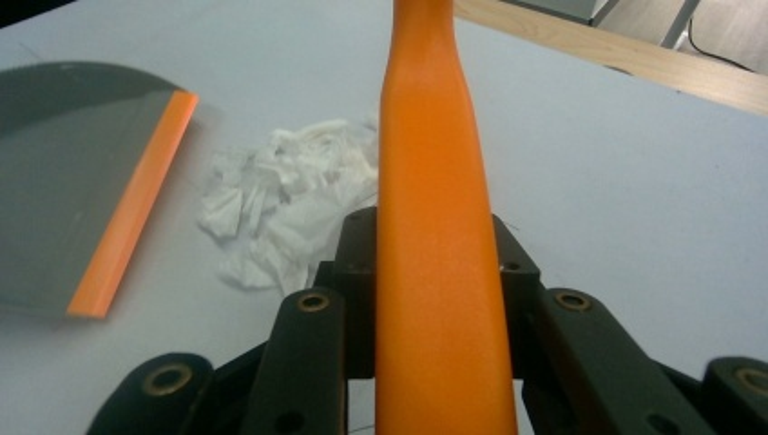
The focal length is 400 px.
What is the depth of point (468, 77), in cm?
33.5
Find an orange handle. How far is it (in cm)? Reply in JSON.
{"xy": [444, 367], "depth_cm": 6.5}
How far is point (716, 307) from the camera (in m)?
0.202
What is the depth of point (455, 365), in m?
0.066
